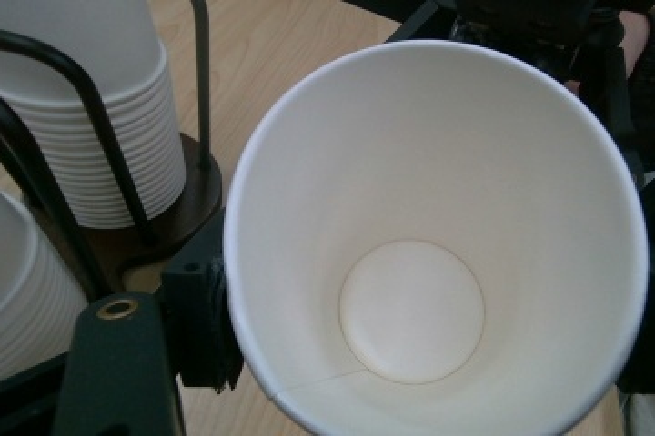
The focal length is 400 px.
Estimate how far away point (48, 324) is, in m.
0.15
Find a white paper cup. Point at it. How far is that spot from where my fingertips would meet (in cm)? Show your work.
Where the fingertips would meet: at (399, 225), depth ≈ 11.2 cm
White paper cup: at (435, 242), depth ≈ 13.4 cm
Forward = object depth - fingertip depth = 13.4 - 11.2 = 2.2 cm
Right of the fingertips ≈ 1.4 cm
Down from the fingertips ≈ 0.6 cm
Distance = sqrt(forward^2 + right^2 + down^2) = sqrt(2.2^2 + 1.4^2 + 0.6^2) = 2.7 cm
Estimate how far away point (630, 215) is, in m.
0.07
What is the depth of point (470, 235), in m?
0.12
